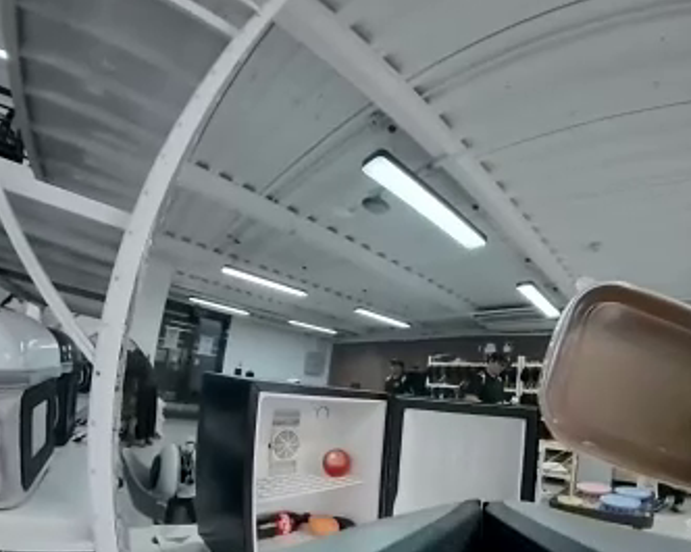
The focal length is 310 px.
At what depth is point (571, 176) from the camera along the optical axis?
190.0 centimetres

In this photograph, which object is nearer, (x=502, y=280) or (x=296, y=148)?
(x=296, y=148)

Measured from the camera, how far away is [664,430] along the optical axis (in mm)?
111

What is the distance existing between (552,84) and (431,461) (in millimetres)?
1908

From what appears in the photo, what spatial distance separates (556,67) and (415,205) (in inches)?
48.17

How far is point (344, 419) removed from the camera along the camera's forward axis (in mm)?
946

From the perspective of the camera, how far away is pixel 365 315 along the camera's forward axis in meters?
5.29

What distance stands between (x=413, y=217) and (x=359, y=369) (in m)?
3.34

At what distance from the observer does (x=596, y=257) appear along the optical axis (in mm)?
2666

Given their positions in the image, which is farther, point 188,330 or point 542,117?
point 188,330

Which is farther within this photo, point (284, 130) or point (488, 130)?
point (284, 130)

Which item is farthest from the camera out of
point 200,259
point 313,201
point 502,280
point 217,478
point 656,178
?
point 200,259

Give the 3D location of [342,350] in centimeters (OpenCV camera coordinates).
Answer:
(-9.6, 137.2, 593.5)

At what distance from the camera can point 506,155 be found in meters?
1.99

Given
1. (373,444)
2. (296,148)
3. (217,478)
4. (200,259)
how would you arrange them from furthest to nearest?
(200,259)
(296,148)
(373,444)
(217,478)

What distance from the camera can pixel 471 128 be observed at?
1897 mm

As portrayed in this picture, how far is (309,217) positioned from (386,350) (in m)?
2.89

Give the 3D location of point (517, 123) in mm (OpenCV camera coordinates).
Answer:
(962, -999, 1724)

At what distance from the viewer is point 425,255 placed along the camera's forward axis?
12.438 feet

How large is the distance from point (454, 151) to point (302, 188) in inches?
60.27

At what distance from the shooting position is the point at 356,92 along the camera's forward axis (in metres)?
1.93

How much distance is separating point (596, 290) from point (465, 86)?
189.5 centimetres

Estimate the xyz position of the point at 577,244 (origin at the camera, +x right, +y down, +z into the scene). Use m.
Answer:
(2.250, -0.432, 2.614)
